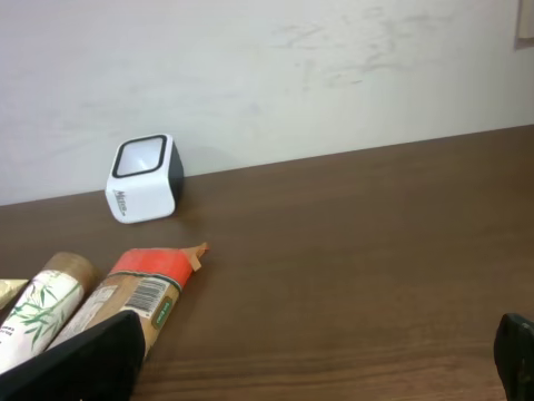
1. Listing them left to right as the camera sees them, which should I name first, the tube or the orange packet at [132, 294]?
The tube
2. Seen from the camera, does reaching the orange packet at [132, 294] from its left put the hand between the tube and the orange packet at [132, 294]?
Yes
